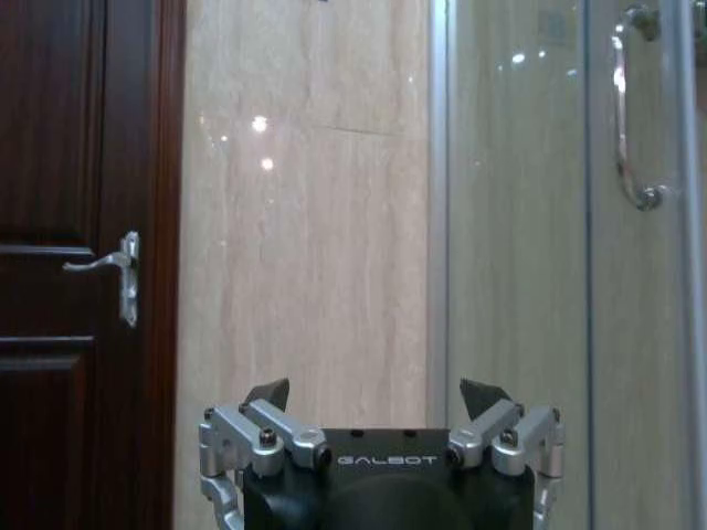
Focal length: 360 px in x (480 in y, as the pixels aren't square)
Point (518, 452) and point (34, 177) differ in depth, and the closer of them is point (518, 452).
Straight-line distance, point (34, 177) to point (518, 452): 95 centimetres.
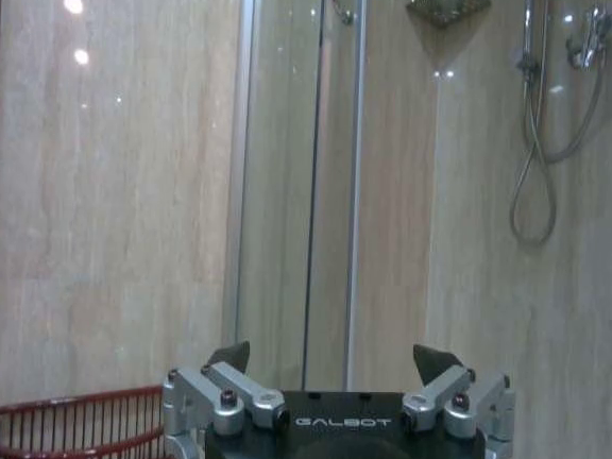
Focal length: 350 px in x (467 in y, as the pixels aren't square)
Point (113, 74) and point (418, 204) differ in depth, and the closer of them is point (113, 74).
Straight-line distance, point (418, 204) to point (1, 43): 128 centimetres.
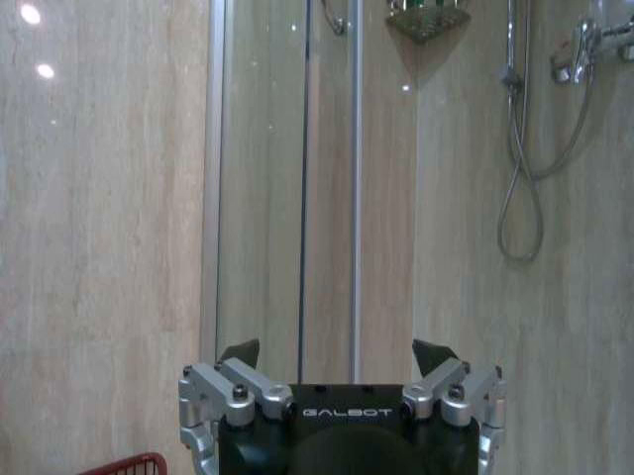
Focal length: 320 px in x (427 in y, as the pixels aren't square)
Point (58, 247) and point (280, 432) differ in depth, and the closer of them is point (280, 432).
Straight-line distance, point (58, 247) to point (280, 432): 72 centimetres.
